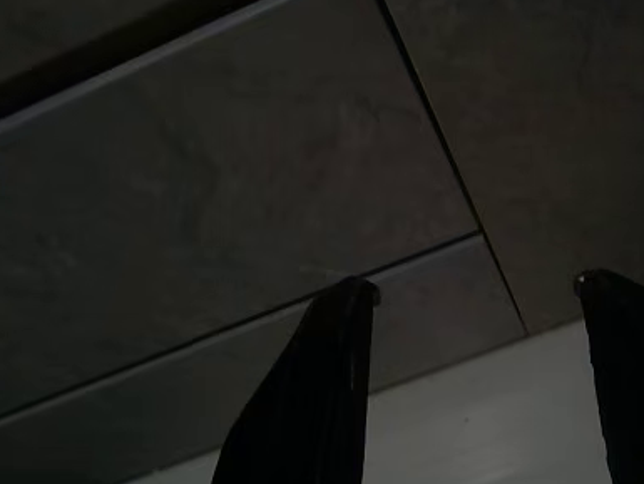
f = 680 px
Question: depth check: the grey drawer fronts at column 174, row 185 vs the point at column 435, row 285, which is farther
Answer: the point at column 435, row 285

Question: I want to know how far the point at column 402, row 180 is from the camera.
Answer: 39.6 cm

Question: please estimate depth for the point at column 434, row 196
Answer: 41.8 cm

